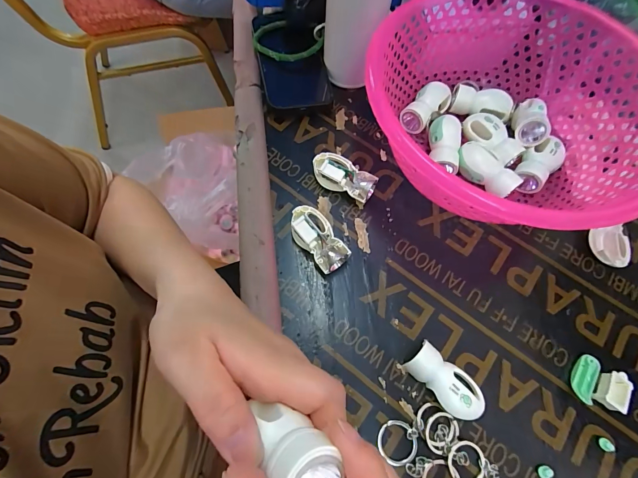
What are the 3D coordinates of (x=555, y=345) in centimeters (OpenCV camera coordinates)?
(20.6, 9.3, 27.7)

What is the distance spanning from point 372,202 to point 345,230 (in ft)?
0.139

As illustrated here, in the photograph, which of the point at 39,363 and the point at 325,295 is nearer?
the point at 39,363

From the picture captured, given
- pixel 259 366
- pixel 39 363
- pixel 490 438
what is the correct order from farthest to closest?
1. pixel 490 438
2. pixel 39 363
3. pixel 259 366

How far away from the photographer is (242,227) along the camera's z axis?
0.300 m

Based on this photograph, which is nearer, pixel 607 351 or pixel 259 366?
pixel 259 366

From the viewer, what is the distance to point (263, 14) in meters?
0.405

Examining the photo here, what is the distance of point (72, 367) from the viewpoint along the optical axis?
0.651 feet

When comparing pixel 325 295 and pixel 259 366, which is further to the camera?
pixel 325 295

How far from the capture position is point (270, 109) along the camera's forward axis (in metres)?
0.361

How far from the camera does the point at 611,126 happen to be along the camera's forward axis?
303mm

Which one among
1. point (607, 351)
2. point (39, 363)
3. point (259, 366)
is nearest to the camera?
point (259, 366)

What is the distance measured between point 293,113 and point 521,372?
0.340 metres

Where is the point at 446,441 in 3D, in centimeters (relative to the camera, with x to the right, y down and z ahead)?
(9.8, 15.6, 24.4)

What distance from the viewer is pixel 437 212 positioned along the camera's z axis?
1.066 ft

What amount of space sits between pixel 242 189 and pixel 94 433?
215 mm

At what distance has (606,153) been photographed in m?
0.297

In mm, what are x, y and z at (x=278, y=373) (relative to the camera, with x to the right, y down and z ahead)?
(-20, 64, 151)

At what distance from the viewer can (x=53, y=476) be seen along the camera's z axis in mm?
176

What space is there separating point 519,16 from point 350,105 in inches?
7.42

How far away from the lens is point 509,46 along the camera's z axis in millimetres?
345

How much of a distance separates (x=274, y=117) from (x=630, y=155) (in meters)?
0.341

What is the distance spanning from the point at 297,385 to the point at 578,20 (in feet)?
1.355
